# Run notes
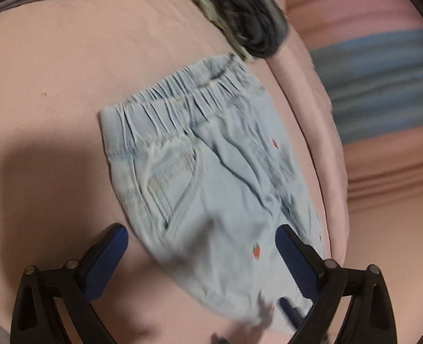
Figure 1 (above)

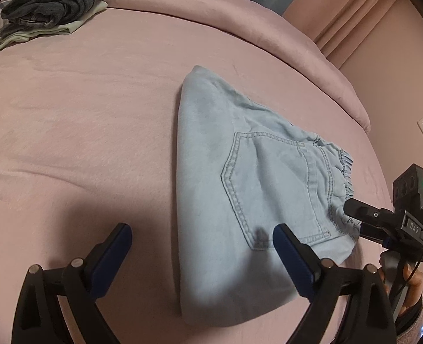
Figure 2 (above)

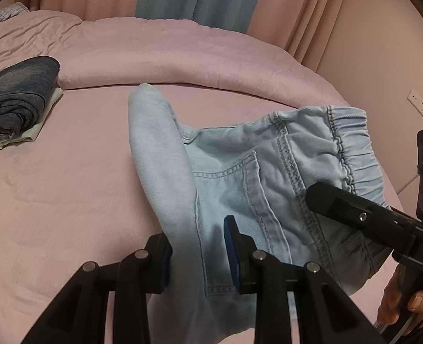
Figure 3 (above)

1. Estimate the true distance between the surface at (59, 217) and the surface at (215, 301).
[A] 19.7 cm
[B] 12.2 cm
A
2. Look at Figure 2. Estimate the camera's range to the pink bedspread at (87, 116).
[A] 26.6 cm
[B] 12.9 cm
B
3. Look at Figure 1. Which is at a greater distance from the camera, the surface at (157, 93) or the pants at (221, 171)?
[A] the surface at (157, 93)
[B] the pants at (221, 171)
B
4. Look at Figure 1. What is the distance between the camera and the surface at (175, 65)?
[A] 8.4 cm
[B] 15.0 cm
B
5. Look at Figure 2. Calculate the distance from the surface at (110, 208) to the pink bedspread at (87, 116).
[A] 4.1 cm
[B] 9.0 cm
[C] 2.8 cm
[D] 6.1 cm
B
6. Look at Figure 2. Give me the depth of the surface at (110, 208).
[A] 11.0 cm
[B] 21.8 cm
A
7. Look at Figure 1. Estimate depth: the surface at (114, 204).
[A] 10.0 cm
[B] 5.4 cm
A
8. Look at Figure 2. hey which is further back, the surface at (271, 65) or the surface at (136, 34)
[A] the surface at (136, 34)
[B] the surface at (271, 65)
B
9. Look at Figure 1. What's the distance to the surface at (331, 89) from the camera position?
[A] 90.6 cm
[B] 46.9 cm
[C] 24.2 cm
A
